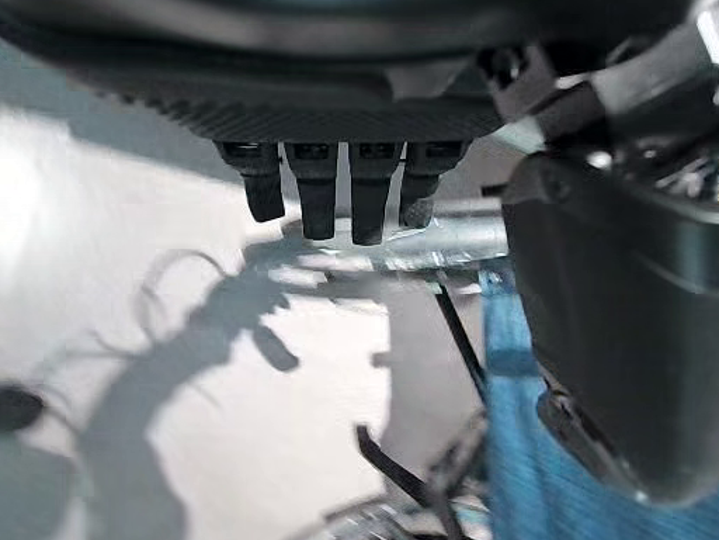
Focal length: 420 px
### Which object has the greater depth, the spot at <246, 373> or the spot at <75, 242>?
spot at <246, 373>

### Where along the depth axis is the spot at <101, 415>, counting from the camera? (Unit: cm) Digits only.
56.0

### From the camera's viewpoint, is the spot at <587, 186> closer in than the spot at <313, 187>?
yes

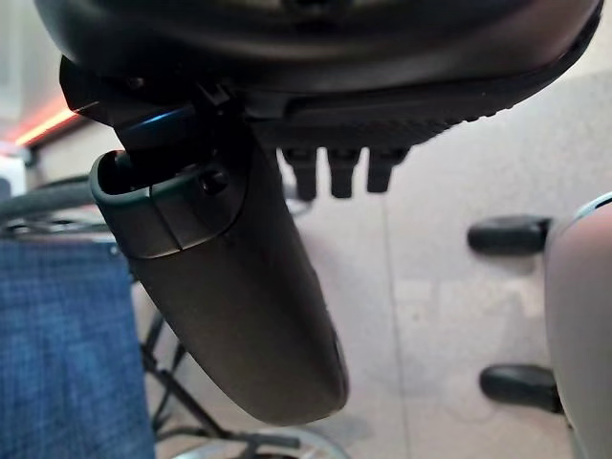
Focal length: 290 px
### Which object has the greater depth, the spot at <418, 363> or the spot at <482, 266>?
spot at <418, 363>

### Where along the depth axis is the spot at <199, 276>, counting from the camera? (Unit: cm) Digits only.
6.3

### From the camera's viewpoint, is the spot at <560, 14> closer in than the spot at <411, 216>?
yes

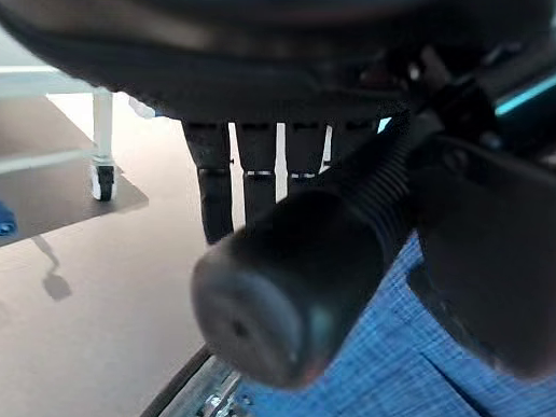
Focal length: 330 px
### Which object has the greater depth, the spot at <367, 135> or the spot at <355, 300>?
spot at <367, 135>

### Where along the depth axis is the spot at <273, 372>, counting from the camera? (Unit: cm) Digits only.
6.6

